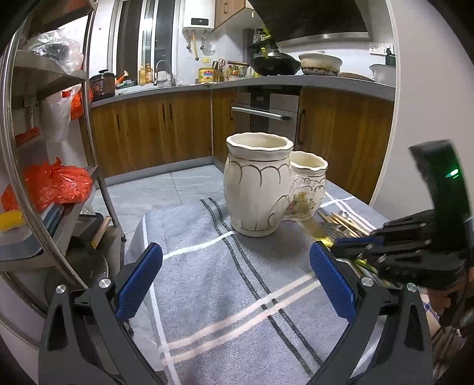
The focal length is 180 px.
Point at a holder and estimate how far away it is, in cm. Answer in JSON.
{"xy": [261, 189], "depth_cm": 21.0}
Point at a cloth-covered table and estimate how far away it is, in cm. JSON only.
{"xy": [222, 296], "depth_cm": 17.5}
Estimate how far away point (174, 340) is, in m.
0.125
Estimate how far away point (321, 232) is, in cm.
26.5
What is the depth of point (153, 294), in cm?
16.9
